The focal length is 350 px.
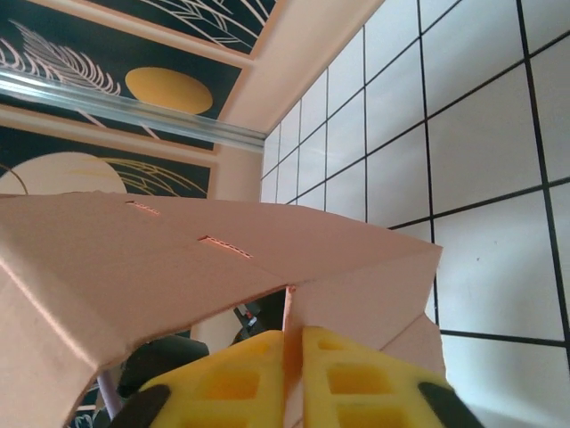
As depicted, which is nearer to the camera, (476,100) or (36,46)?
(476,100)

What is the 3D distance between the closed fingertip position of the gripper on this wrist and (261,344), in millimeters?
16

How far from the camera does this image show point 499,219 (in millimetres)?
260

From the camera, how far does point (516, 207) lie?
25.0cm

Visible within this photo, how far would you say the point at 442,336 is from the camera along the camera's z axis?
0.292 m

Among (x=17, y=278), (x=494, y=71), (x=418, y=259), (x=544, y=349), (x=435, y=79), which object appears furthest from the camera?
(x=435, y=79)

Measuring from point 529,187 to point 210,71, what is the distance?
0.590 meters

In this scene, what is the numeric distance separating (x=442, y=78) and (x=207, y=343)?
0.677m

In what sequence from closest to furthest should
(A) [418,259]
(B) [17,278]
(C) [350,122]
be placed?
(B) [17,278]
(A) [418,259]
(C) [350,122]

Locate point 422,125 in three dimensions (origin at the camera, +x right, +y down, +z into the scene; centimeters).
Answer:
(13.8, -9.3, 35.1)

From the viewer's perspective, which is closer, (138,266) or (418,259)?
(138,266)

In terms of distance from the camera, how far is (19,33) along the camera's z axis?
1.968ft

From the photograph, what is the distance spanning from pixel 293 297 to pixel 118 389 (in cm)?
19.4

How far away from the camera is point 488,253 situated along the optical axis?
0.868ft

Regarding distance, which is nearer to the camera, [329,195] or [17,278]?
[17,278]

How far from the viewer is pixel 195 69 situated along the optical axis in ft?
2.184

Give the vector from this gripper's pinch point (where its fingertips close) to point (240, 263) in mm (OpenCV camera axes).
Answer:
(-15, -22, 5)

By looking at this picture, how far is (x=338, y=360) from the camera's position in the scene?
72 millimetres

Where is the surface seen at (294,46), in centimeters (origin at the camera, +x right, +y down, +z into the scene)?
(1.6, -28.9, 59.2)

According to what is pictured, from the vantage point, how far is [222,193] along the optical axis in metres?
0.858

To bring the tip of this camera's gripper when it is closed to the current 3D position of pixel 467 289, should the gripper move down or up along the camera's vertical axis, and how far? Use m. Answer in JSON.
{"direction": "down", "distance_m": 0.022}

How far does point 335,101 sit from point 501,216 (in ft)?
1.103

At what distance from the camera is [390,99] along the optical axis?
406 millimetres

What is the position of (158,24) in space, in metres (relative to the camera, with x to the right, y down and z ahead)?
(-0.204, -0.311, 0.563)

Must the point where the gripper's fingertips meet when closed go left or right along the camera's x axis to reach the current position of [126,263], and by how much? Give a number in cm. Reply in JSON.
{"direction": "left", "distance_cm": 4.1}

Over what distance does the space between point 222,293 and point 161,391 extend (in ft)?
0.073

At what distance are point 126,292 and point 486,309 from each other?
0.876 feet
